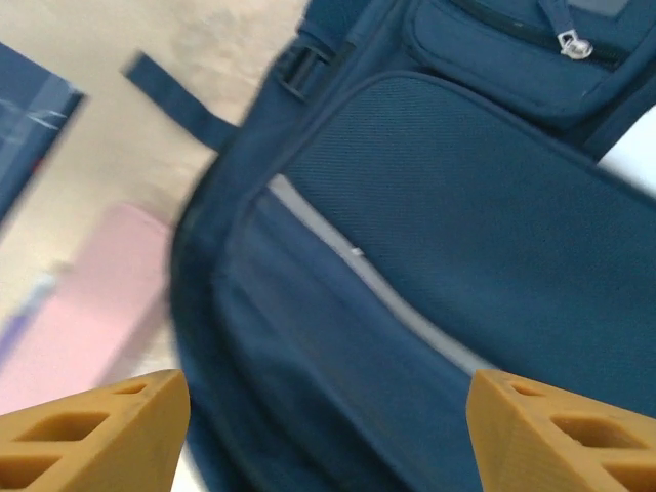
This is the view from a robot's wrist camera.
In this picture, how far from the camera is the point at 521,218?
~18.7 centimeters
the point at 248,395 or the point at 135,149 nearer to camera
the point at 248,395
is the point at 384,123 nearer to camera compared to the point at 373,403
no
